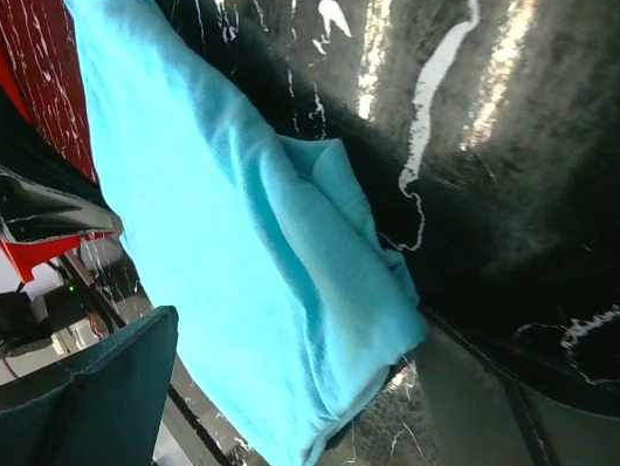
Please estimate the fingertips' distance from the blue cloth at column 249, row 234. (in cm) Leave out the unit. 3
